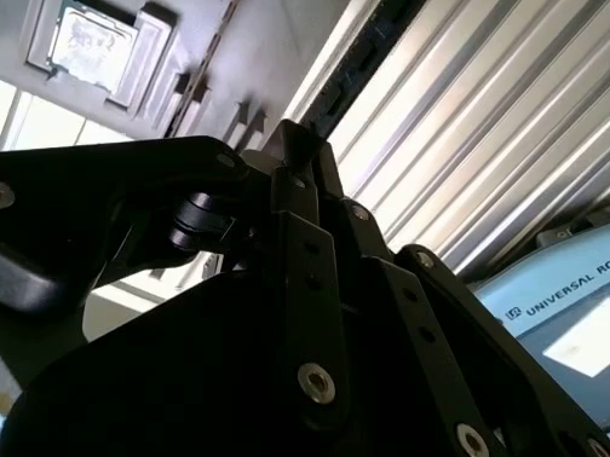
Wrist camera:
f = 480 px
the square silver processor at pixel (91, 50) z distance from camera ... 237 millimeters
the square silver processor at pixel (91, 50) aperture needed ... 36 millimeters
